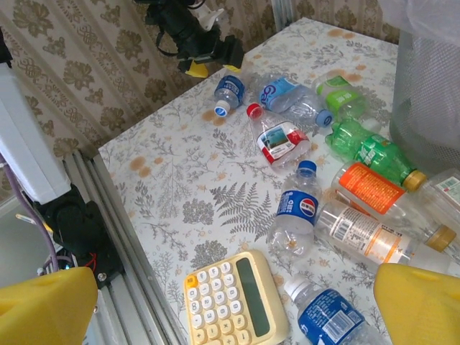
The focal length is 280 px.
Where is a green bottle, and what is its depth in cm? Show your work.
Position in the image: (356, 144)
Edges: (333, 130), (422, 182)
Span in pixels = √((422 - 333)² + (182 - 130)²) = 103 px
True span ≈ 15.4 cm
Depth = focal length × true span / span in pixels = 280 × 15.4 / 103 = 41.9 cm
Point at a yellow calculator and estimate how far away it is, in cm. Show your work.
Position in the image: (233, 305)
Edges: (186, 307), (278, 295)
Span in pixels = √((278 - 186)² + (307 - 295)²) = 93 px
True span ≈ 13.2 cm
Depth = focal length × true span / span in pixels = 280 × 13.2 / 93 = 39.7 cm
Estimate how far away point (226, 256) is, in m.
0.443
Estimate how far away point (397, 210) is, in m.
0.362
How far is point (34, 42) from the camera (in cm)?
57.9
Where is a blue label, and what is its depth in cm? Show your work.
Position in the image: (296, 203)
Edges: (280, 201), (316, 210)
Span in pixels = √((316 - 280)² + (210 - 201)²) = 37 px
True span ≈ 5.2 cm
Depth = focal length × true span / span in pixels = 280 × 5.2 / 37 = 39.4 cm
